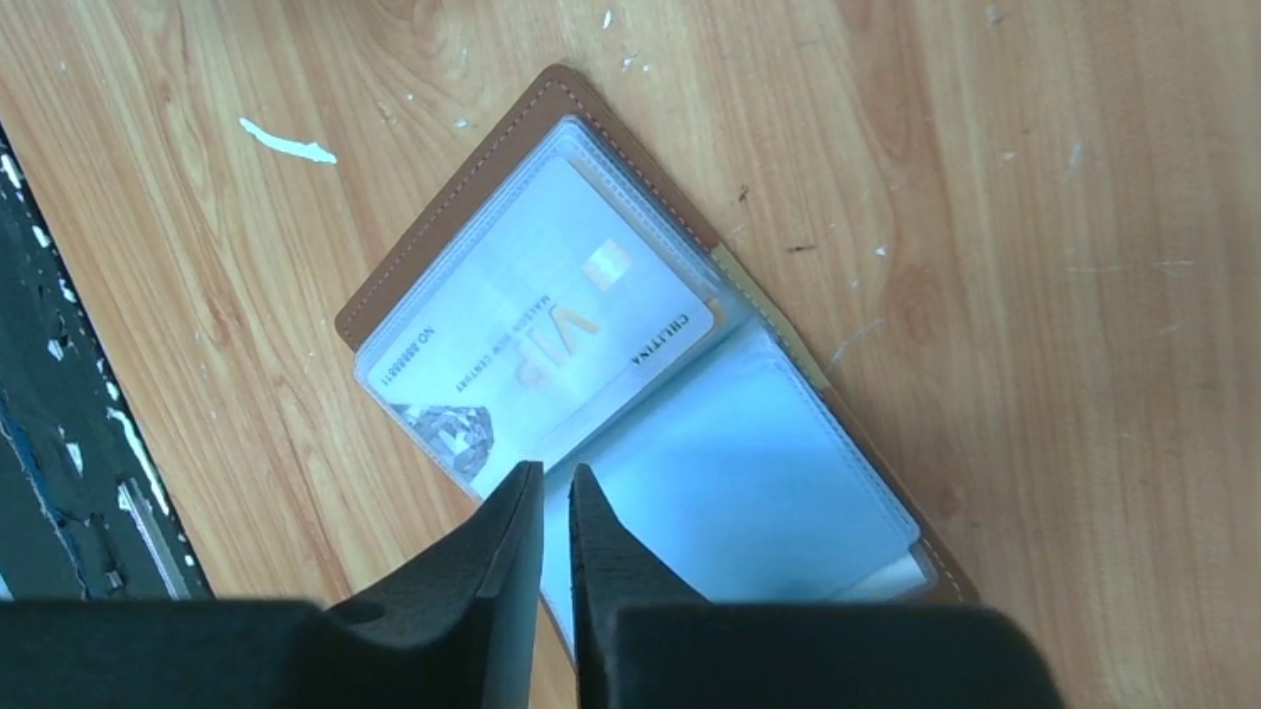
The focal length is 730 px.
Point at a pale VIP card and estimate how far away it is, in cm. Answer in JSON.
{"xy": [559, 317], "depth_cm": 17.9}
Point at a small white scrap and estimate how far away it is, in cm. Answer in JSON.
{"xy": [297, 149], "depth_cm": 20.6}
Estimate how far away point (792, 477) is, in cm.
16.5
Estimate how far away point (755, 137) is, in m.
0.165
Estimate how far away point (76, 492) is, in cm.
29.0
